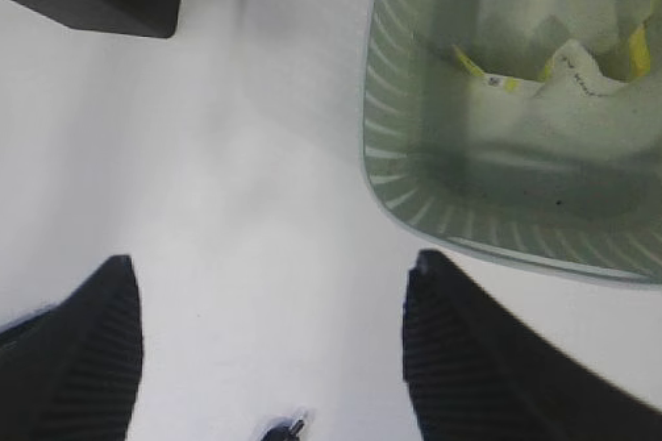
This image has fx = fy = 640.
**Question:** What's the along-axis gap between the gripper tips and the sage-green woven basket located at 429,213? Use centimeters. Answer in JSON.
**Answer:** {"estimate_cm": 14.3}

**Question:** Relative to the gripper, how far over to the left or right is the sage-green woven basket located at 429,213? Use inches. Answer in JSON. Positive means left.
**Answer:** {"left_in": -2.9}

